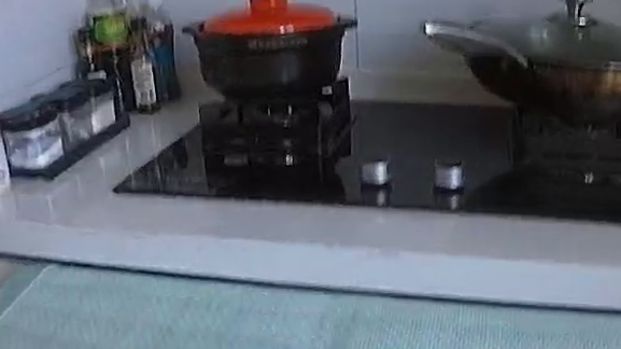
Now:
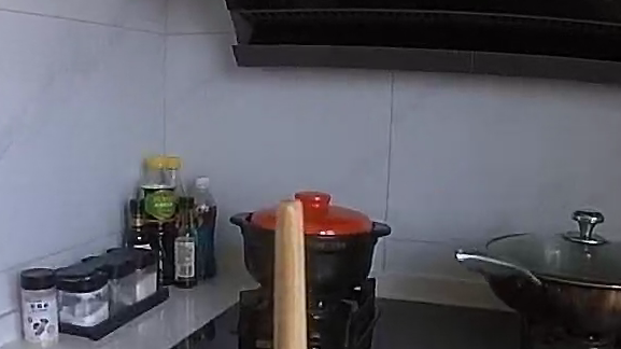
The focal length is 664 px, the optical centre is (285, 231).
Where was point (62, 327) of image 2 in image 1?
[14, 172]
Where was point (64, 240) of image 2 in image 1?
[7, 82]
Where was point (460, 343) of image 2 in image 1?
[445, 139]
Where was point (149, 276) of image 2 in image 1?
[104, 105]
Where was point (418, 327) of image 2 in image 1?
[397, 126]
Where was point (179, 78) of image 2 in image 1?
out of view
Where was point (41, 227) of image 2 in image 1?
out of view
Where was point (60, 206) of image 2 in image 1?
[1, 46]
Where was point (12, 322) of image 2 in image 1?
out of view
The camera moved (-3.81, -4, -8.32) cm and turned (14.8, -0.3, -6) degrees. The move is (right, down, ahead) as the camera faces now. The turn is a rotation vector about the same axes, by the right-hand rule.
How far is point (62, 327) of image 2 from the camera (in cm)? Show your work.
Match in image 1: (14, 172)
Lens distortion: too large to triangulate
Depth by eye ≈ 98.7 cm
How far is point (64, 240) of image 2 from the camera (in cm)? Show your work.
Match in image 1: (7, 82)
Lens distortion: too large to triangulate
Depth by eye ≈ 108.4 cm
